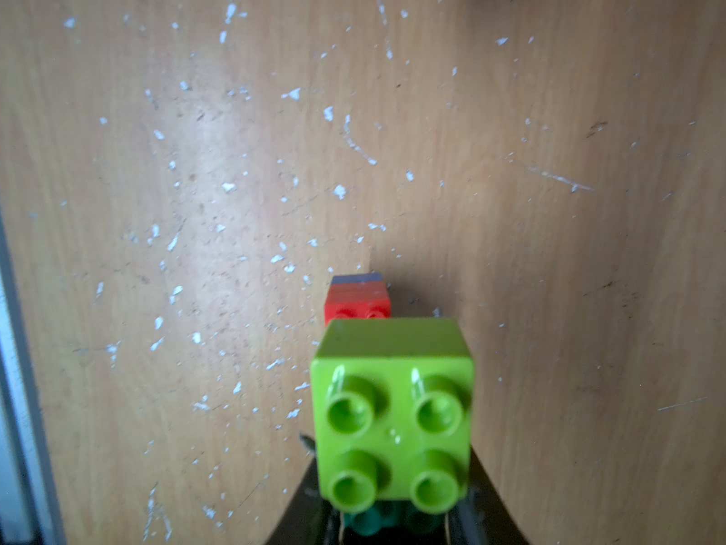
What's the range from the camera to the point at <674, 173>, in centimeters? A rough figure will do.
22 centimeters

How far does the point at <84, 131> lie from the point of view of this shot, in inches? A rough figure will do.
9 inches

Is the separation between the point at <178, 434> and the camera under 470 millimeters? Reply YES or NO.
YES

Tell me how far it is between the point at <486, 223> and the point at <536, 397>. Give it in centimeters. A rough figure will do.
15 centimeters

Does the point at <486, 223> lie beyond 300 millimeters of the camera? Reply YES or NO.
NO

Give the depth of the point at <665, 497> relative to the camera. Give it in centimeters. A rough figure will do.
28 centimeters

